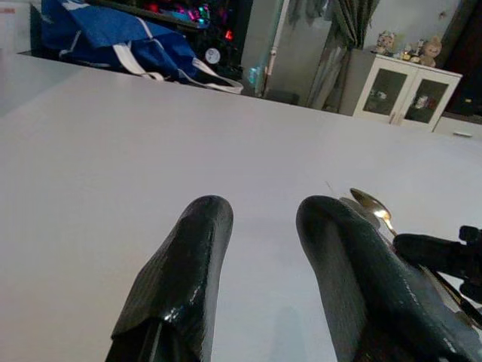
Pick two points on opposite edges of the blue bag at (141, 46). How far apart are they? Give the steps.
Actual span ≈ 12.6 cm
Edges: (135, 73), (148, 22)
Span in pixels = √((148 − 135)² + (73 − 22)²) = 53 px
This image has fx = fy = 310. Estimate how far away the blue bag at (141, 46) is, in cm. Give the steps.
Distance = focal length × actual span ÷ span in pixels = 310 × 12.6 ÷ 53 = 73.7 cm
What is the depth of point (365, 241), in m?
0.069
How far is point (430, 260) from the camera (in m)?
0.251
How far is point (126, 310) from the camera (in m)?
0.061
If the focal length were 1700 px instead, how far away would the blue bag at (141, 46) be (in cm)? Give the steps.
Distance = focal length × actual span ÷ span in pixels = 1700 × 12.6 ÷ 53 = 404.2 cm
